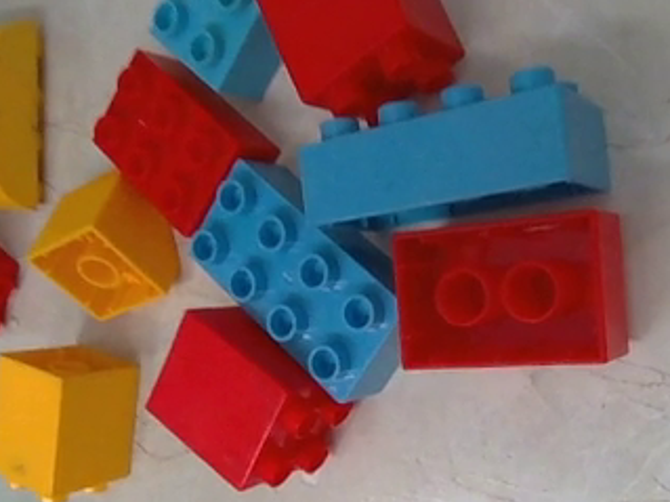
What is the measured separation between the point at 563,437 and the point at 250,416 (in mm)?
77

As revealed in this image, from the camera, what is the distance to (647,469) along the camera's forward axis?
181mm

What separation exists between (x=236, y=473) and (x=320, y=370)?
0.113ft

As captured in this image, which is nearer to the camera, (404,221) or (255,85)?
(404,221)

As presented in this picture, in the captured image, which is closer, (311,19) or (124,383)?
(311,19)

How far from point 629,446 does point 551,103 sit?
0.080 metres

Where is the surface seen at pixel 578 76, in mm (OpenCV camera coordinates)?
(56, -40, 192)

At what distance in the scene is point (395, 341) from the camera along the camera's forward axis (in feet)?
0.669

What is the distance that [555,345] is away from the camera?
0.172 meters

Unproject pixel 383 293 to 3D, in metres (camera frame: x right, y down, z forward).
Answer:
(0.012, 0.010, 0.198)

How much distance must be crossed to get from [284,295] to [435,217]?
4.4 centimetres

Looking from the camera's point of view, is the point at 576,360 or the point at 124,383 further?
the point at 124,383

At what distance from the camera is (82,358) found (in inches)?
10.69

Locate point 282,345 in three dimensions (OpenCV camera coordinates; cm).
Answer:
(-1.3, 2.5, 21.4)

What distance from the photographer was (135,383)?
0.881 feet

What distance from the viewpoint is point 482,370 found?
0.671ft

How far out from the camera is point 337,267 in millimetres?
204

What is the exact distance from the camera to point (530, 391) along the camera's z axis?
0.197 m

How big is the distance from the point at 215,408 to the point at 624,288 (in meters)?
0.105

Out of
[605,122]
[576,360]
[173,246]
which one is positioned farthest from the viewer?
[173,246]

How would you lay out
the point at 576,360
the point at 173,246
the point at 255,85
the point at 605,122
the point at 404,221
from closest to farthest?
the point at 576,360, the point at 605,122, the point at 404,221, the point at 255,85, the point at 173,246

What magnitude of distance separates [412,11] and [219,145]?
2.59 inches

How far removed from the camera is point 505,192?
0.170 metres
